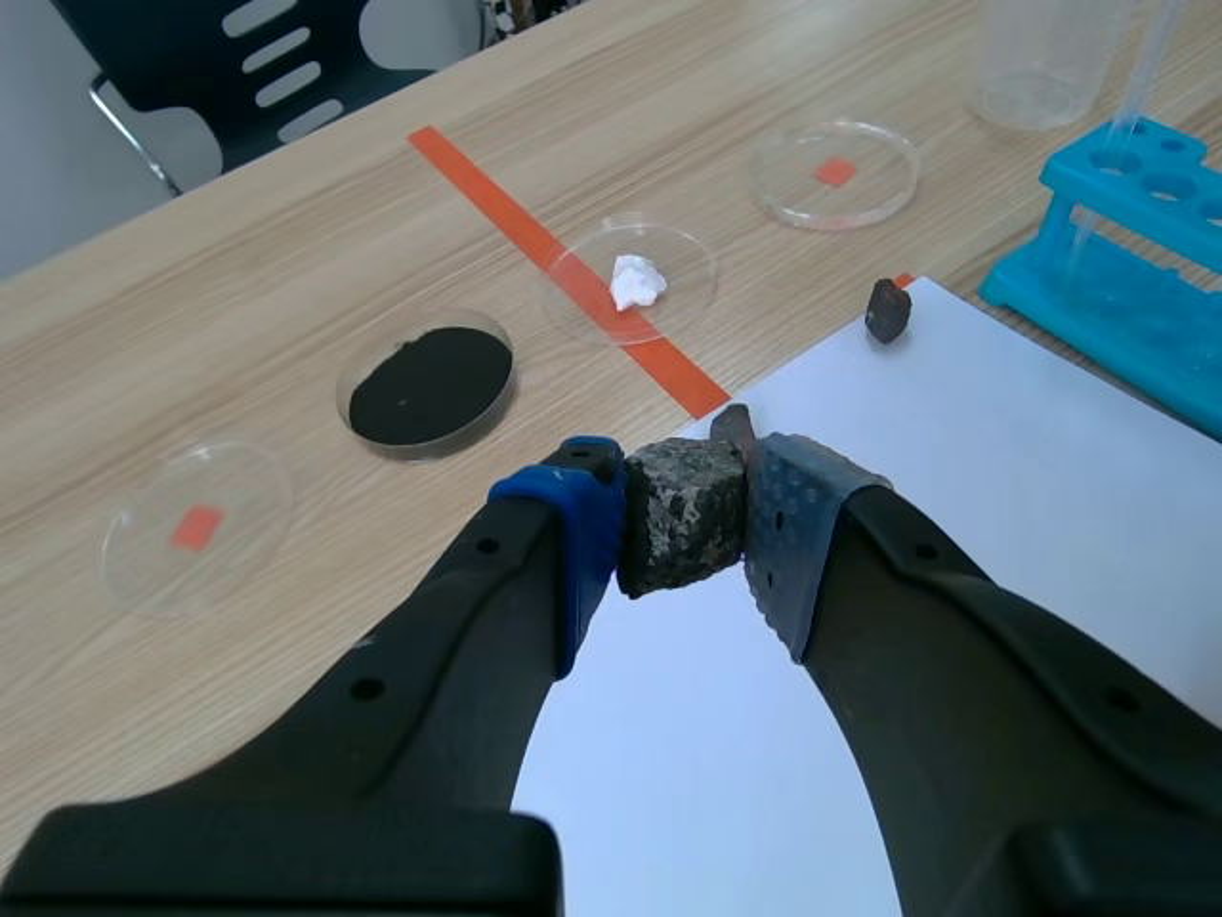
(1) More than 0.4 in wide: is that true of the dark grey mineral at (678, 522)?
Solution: Yes
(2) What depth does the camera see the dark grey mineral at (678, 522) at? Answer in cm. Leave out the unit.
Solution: 14
